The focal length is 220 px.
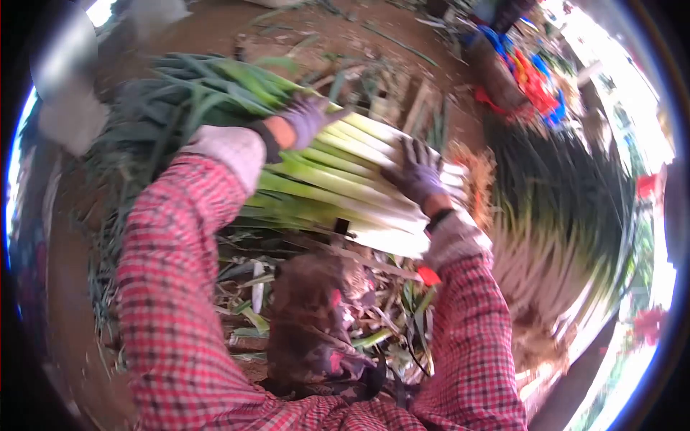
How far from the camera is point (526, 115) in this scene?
0.854 m

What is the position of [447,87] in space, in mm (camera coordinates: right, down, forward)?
(559, -692, 964)

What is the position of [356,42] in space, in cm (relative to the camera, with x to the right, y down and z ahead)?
(7.3, -101.0, 100.5)

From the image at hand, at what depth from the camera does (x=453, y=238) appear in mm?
300

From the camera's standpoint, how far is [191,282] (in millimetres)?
136

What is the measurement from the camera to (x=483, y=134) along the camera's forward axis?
0.888 metres

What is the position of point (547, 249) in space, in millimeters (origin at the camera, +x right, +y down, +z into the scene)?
(791, 134, 577)

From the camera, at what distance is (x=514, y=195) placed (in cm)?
75.2

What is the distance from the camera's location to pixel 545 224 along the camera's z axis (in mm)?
608

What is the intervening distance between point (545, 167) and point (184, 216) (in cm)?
114.5

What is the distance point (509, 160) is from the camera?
0.810m

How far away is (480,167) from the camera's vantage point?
1.468ft

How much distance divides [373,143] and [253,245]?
1.732 ft

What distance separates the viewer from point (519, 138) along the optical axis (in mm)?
781

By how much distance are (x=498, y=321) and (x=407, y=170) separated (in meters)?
0.327
